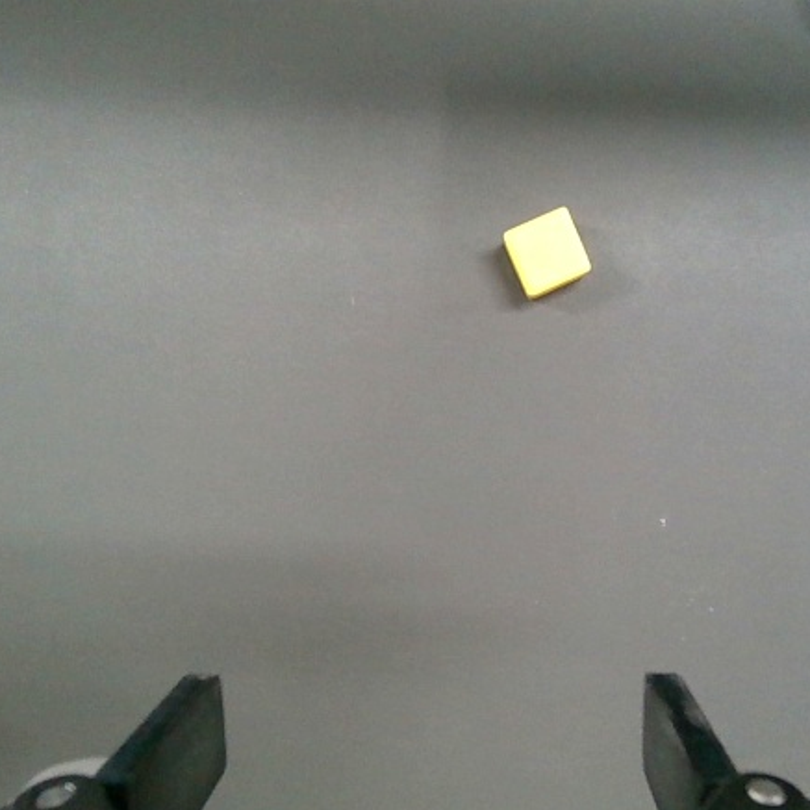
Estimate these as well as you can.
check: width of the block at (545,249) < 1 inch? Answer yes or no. no
